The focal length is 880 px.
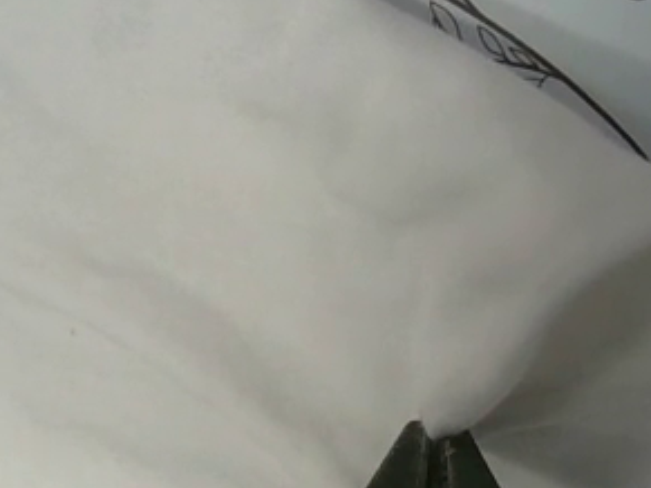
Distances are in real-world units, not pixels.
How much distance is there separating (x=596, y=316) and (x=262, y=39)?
0.068 metres

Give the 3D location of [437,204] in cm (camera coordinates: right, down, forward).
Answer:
(1.8, -0.6, 14.0)

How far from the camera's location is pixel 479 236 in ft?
0.454

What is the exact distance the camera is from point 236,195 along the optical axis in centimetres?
16.4

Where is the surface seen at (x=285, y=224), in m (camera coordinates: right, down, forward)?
(-0.007, -0.003, 0.161)

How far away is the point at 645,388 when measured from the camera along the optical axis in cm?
13.7

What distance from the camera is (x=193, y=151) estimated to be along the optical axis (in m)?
0.165

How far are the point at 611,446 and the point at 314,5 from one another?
3.40 inches

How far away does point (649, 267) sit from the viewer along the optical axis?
12.7cm

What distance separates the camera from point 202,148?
163 mm

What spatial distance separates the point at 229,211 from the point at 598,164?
0.235 feet

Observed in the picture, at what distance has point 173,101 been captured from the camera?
16.1 cm

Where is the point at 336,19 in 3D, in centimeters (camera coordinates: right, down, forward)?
(0.2, -3.3, 13.4)

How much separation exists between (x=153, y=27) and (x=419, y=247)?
57mm

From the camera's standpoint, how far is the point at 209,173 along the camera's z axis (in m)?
0.165

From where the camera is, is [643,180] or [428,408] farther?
[428,408]

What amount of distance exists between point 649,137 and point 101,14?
96 millimetres

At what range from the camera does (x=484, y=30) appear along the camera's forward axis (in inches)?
4.98

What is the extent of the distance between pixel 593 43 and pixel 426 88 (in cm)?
2.5
